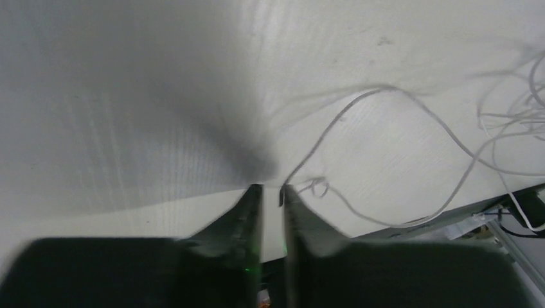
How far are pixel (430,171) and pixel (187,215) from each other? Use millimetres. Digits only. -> 212
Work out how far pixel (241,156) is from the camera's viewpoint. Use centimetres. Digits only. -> 13.1
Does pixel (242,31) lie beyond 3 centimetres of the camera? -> yes
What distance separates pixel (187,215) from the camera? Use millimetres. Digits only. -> 161
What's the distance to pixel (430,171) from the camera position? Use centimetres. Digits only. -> 25.0
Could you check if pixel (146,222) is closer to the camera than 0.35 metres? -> yes
